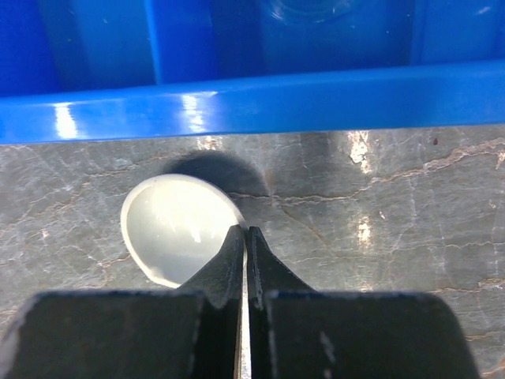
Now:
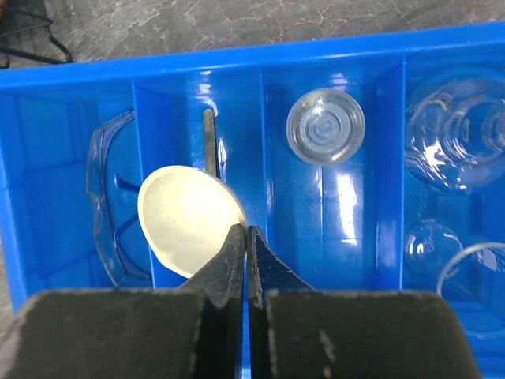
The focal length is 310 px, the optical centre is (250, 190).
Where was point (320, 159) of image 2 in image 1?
out of view
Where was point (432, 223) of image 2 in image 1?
out of view
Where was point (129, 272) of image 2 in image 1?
out of view
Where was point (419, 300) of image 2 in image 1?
on the gripper
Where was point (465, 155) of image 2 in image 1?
out of view
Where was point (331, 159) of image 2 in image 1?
out of view
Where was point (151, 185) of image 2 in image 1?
moved
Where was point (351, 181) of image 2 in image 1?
out of view
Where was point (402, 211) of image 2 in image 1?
out of view
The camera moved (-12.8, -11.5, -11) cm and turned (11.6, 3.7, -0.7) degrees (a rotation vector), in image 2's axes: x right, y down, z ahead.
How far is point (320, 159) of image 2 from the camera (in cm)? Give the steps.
Same point in image 1: out of view, so can't triangulate
Depth by eye ≈ 16.0 cm
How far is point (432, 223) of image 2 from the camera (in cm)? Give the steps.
Same point in image 1: out of view, so can't triangulate
Depth by eye ≈ 24.1 cm
